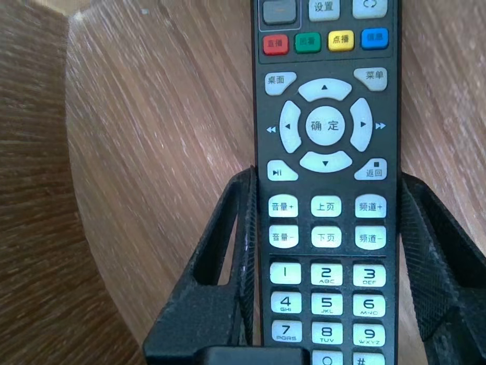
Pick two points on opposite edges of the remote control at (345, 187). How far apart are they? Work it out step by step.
Actual size ≈ 4.5 cm
Endpoints: (258, 187), (396, 187)
Apparent size = 396 - 258 = 138 px
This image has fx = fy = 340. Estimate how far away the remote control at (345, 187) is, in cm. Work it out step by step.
Distance = focal length · actual size / apparent size = 340 · 4.5 / 138 = 11.1 cm
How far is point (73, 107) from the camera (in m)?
0.137
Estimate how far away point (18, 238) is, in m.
0.114
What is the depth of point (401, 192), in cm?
10.9
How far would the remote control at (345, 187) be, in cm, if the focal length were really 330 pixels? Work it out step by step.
Distance = focal length · actual size / apparent size = 330 · 4.5 / 138 = 10.8 cm
